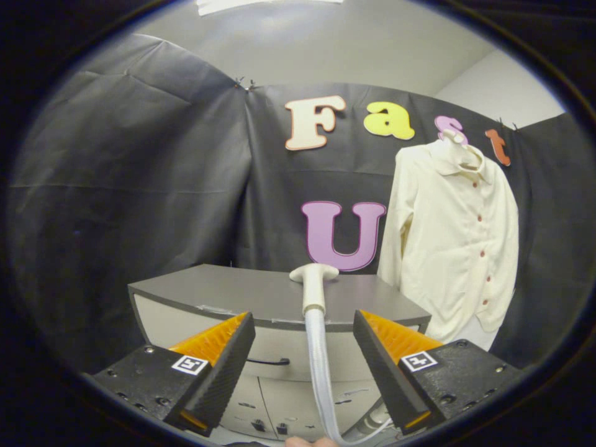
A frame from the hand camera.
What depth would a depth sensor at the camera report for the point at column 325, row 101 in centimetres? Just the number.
75.7
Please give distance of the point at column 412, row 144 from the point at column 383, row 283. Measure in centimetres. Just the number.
68.7
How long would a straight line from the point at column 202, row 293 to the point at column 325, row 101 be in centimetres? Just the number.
93.8
